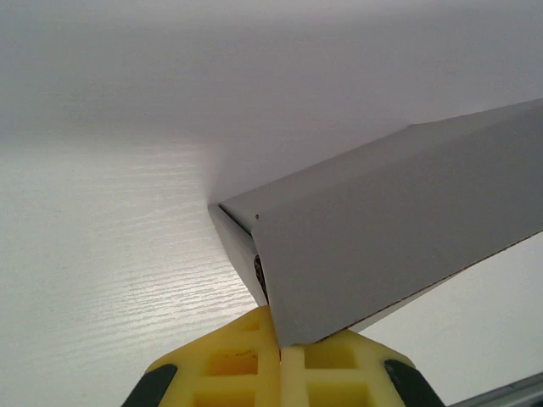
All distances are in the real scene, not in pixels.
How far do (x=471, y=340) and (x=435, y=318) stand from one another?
0.171ft

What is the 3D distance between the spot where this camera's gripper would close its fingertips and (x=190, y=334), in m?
0.126

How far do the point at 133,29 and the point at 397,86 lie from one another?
159 mm

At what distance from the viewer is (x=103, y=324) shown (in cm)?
18.3

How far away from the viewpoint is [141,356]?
19.3 cm

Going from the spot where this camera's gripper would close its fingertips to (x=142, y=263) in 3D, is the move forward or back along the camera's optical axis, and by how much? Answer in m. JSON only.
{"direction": "forward", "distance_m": 0.090}

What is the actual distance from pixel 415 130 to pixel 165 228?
0.529ft

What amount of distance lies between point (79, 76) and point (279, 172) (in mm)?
114

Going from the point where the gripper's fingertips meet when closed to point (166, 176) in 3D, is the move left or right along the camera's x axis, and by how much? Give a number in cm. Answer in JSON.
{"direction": "left", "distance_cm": 5.7}

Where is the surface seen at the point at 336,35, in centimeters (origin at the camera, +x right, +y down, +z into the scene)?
(3.9, -9.9, 19.4)

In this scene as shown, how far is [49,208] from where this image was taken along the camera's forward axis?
6.44 inches

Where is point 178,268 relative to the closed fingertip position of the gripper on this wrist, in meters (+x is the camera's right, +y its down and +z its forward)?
(-0.054, 0.003, 0.097)

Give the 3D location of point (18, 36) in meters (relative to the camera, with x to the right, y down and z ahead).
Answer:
(-0.112, -0.075, 0.147)

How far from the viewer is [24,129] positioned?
0.154 m

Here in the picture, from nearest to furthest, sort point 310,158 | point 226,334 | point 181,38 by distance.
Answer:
point 226,334, point 181,38, point 310,158

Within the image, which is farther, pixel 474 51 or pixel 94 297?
pixel 474 51

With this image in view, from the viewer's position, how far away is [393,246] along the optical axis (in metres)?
0.095

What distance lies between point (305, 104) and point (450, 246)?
12.9 cm

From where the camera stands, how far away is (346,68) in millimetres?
200

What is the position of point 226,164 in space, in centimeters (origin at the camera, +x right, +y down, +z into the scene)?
(-2.4, -2.2, 18.8)

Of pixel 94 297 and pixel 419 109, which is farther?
pixel 419 109

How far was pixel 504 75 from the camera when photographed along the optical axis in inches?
9.47

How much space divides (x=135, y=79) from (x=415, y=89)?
17.2cm

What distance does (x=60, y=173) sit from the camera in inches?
6.39

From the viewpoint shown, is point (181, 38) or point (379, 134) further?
point (379, 134)

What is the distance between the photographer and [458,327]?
27.6cm

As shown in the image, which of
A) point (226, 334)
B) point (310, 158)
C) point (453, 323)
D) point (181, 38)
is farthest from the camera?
point (453, 323)
